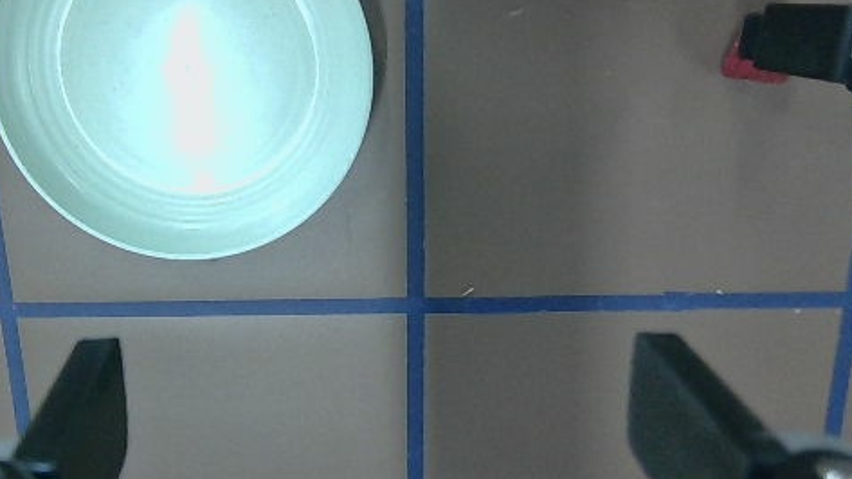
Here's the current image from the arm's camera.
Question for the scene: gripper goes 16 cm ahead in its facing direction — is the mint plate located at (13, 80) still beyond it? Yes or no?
yes
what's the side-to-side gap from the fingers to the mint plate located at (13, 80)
left 17.4 cm
